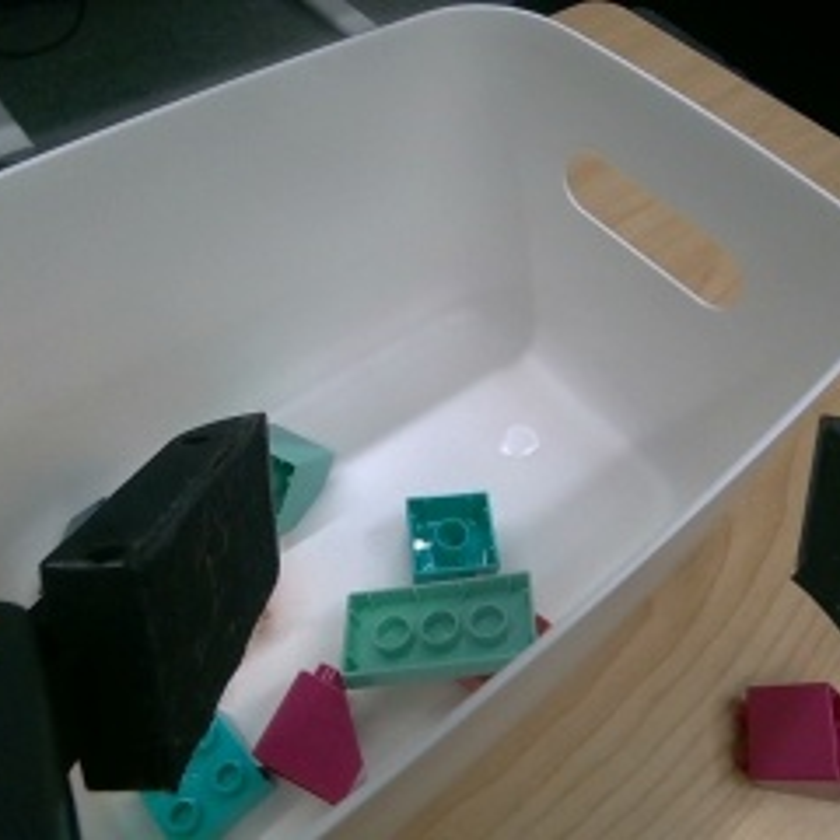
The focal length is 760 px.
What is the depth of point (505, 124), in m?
0.292
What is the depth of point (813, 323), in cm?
23.2
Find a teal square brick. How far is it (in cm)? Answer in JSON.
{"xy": [453, 533], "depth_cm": 28.5}
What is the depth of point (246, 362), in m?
0.305
